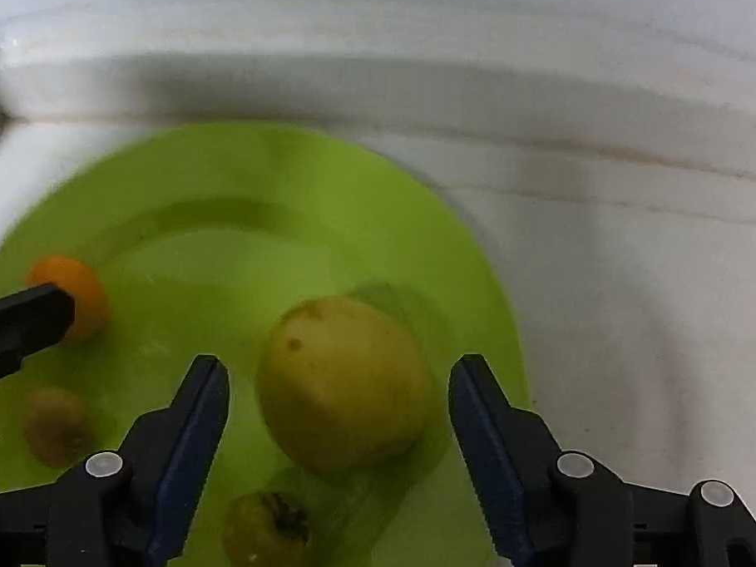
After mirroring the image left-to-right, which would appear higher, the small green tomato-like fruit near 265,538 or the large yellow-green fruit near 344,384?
the large yellow-green fruit
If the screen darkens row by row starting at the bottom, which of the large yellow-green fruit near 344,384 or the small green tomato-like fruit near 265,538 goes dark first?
the small green tomato-like fruit
